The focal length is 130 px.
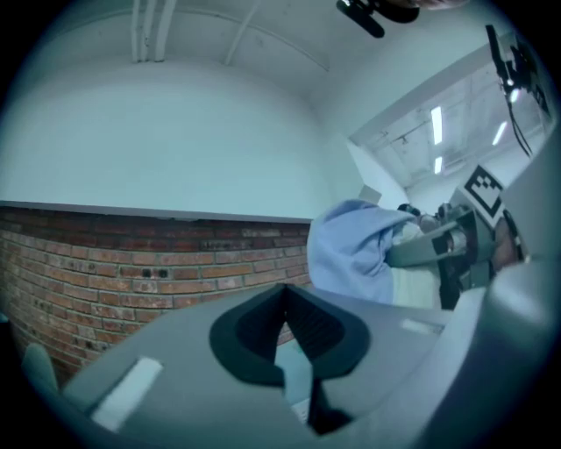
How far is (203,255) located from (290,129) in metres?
1.04

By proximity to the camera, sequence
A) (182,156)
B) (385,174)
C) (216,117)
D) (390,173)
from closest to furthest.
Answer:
(182,156) → (216,117) → (385,174) → (390,173)

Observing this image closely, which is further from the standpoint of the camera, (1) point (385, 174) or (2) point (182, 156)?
(1) point (385, 174)

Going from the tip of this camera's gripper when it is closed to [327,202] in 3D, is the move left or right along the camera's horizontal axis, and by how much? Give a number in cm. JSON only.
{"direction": "right", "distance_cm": 30.1}

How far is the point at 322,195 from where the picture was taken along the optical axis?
2.806ft

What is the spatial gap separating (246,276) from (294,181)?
22.64 inches

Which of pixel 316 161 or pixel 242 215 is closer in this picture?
pixel 242 215

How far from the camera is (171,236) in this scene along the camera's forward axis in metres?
0.47

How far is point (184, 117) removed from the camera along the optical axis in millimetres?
488

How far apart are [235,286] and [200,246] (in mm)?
238

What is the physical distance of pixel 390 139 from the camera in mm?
1952

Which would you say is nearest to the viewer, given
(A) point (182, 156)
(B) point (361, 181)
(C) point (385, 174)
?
(A) point (182, 156)

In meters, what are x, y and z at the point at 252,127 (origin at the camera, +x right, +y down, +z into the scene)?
(-0.184, -0.571, 0.707)

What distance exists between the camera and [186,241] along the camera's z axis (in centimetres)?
49.7

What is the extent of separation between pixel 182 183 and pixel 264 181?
0.36 metres

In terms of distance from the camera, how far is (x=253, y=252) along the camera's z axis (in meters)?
0.65

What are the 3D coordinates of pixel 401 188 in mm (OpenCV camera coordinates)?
(3690, -971, 3230)

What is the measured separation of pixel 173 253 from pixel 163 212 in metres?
0.18

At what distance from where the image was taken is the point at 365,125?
88.3 cm

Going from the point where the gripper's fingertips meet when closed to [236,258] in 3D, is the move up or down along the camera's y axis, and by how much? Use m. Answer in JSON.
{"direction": "down", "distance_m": 0.126}

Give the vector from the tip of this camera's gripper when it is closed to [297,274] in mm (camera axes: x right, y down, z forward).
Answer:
(84, 263, 632)

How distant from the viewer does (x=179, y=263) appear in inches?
18.01

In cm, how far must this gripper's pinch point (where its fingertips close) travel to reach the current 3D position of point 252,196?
51.2

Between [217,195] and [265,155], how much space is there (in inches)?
14.33

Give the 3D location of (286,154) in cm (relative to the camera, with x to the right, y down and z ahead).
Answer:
(2.7, -41.6, 78.8)

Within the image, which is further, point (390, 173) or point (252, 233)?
point (390, 173)

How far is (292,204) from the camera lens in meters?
0.69
